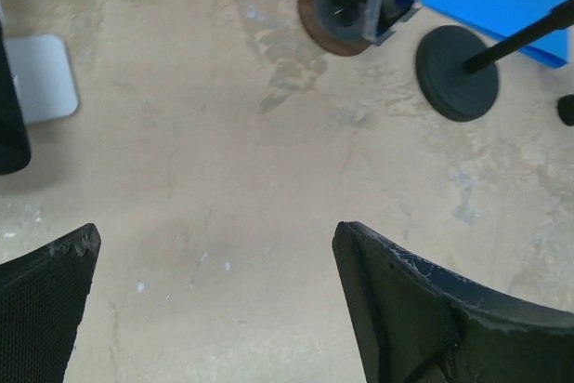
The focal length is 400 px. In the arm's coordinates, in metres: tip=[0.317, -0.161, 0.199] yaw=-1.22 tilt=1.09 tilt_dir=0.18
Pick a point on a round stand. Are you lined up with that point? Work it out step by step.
Round stand: at (460, 92)
Spot straight below the gripper: (158, 245)
Gap right in the picture ≈ 0.311 m
Gap up in the picture ≈ 0.167 m
Picture right, in the arm's axes = (cos(yaw), sin(yaw)) = (cos(-1.22), sin(-1.22)) = (0.344, -0.939)
Picture up, in the arm's axes = (-sin(yaw), cos(yaw)) = (0.939, 0.344)
Move = gap right × picture right + gap up × picture up = 0.311 × (0.344, -0.939) + 0.167 × (0.939, 0.344) = (0.264, -0.235) m
New position = tip + move = (0.317, -0.161) + (0.264, -0.235) = (0.581, -0.396) m
Distance to move = √(0.264² + (-0.235)²) = 0.353 m
Lined up (within 0.02 m)? 0.353 ≥ 0.02, so no
